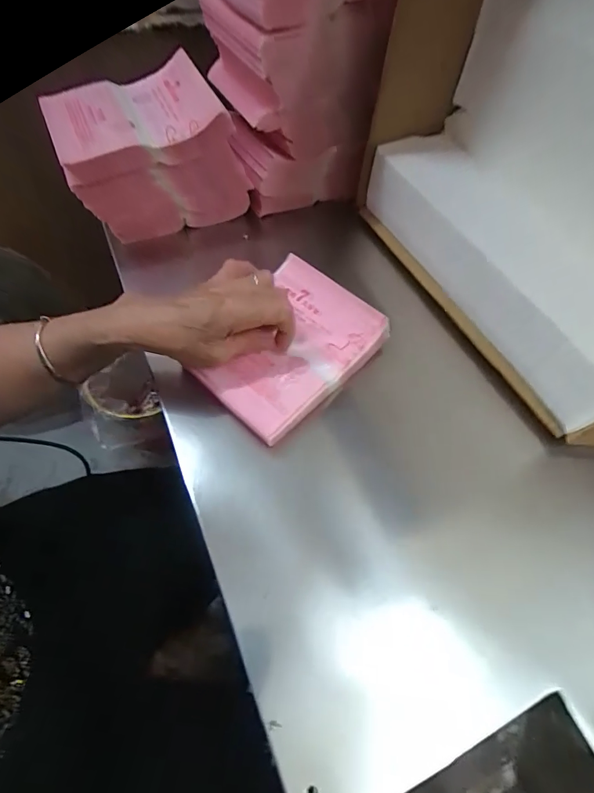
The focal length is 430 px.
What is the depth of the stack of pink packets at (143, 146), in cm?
46.1
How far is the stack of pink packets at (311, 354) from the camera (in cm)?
39.4
